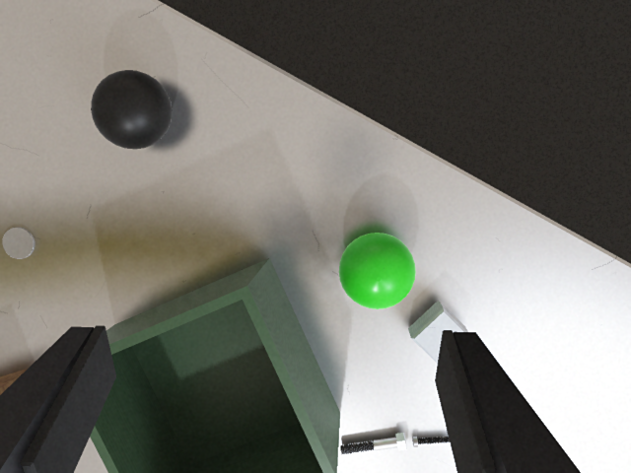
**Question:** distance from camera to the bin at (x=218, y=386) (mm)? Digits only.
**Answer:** 326

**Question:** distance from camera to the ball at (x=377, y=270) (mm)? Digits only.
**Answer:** 273

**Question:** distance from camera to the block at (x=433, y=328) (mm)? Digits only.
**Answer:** 296

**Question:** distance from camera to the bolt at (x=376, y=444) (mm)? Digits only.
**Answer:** 320

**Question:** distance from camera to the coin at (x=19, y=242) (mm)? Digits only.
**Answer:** 322

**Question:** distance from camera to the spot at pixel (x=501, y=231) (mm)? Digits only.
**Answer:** 305

